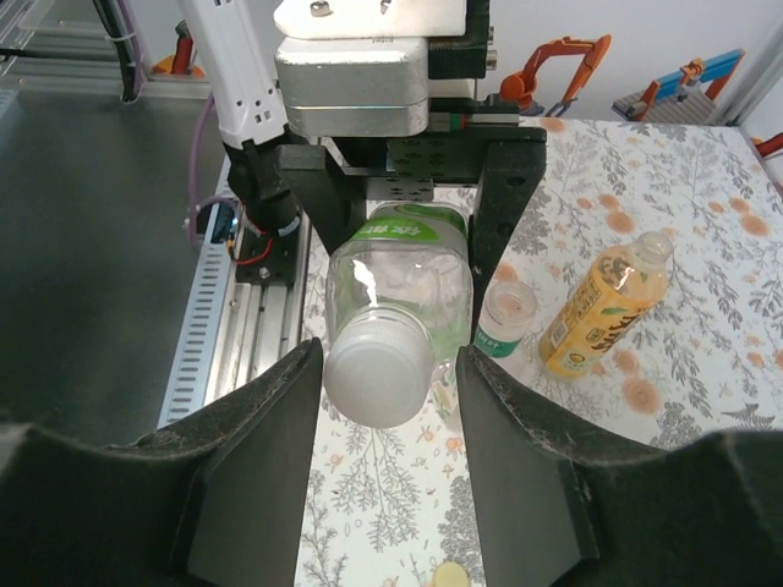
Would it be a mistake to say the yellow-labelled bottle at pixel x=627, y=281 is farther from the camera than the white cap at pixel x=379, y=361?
no
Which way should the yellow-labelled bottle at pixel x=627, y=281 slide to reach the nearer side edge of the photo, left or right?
right
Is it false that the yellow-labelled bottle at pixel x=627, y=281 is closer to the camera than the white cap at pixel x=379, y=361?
yes
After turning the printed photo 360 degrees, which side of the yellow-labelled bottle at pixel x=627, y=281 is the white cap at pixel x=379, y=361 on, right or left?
left
